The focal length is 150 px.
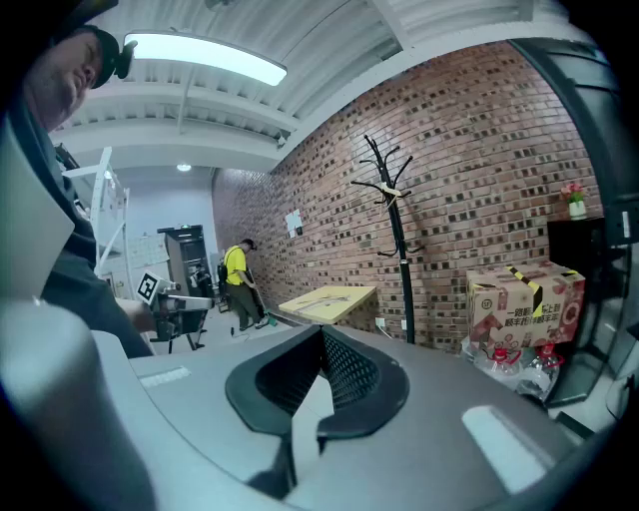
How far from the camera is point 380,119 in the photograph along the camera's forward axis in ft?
3.12

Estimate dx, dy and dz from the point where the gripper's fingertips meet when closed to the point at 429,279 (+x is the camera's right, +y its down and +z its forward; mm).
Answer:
(788, 155, 831)

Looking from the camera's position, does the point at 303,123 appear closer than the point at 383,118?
No

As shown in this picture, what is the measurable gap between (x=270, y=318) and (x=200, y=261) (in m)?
4.78

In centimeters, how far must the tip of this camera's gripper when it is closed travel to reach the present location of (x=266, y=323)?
285.8

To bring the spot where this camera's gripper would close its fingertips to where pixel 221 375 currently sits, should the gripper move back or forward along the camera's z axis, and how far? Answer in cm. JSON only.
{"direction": "back", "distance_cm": 6.6}

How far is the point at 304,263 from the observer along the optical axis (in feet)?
6.14

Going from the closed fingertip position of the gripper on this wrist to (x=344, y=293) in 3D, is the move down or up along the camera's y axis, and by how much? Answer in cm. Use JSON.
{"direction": "down", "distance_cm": 30.9}

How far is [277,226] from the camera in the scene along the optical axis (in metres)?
2.18

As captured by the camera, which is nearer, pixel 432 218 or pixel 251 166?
pixel 432 218

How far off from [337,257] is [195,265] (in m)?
6.31

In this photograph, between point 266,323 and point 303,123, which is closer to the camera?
point 303,123

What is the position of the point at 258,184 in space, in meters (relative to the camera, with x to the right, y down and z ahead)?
(-1.138, -1.207, 2.457)

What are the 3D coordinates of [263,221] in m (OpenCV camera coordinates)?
(-1.009, -0.522, 2.476)

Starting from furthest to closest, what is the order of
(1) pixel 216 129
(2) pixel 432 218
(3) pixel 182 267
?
(3) pixel 182 267 → (1) pixel 216 129 → (2) pixel 432 218

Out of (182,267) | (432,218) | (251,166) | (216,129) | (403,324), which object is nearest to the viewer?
(432,218)

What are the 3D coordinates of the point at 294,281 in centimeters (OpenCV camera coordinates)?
(-38.8, 43.6, 208.3)

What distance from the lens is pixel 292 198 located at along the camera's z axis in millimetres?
1849

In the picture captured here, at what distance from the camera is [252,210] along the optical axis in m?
2.75

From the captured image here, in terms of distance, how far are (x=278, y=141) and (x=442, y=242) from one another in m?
2.44

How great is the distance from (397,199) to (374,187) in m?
0.32

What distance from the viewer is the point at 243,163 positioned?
178.3cm

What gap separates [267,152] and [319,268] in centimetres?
175.8

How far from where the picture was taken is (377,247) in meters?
1.19

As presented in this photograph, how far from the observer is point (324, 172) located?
4.715 ft

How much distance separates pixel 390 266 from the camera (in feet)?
3.73

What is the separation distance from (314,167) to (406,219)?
3.657 ft
